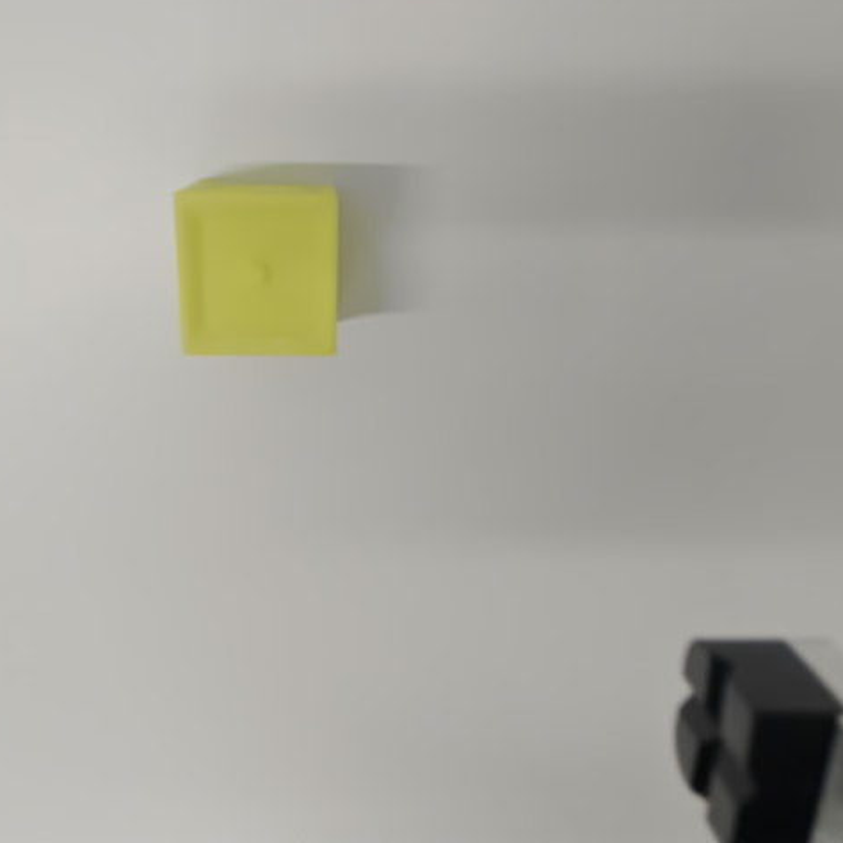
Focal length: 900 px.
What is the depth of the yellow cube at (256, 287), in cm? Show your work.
Actual size ≈ 5.7 cm
Opposite edges: (256, 185), (256, 354)
Size in the image = 354 − 185 = 169 px
Distance = focal length × actual size / size in the image = 900 × 5.7 / 169 = 30.4 cm
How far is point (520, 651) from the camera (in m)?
0.40
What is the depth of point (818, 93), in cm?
33.8
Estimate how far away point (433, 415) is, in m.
0.37
